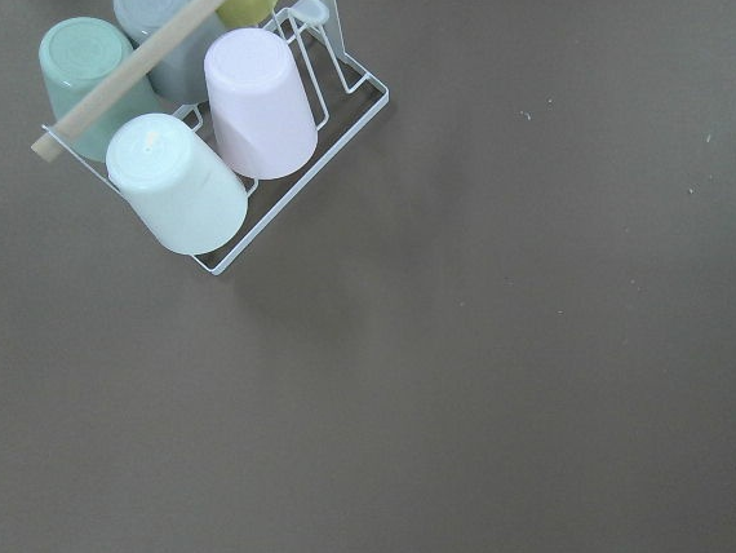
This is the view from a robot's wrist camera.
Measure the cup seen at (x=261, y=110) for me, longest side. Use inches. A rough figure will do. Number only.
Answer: 4
